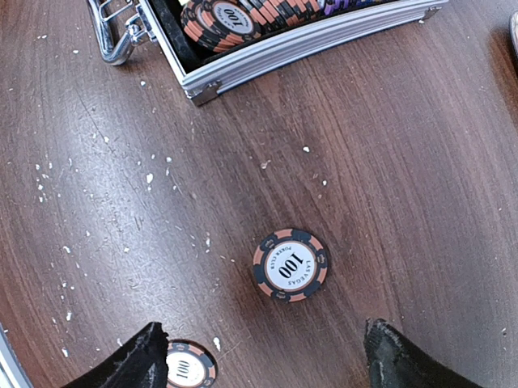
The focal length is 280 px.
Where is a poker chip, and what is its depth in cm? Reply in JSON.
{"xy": [290, 258], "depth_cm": 14.2}
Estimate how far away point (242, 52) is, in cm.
12.1
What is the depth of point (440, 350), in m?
0.147
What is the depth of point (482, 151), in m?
0.158
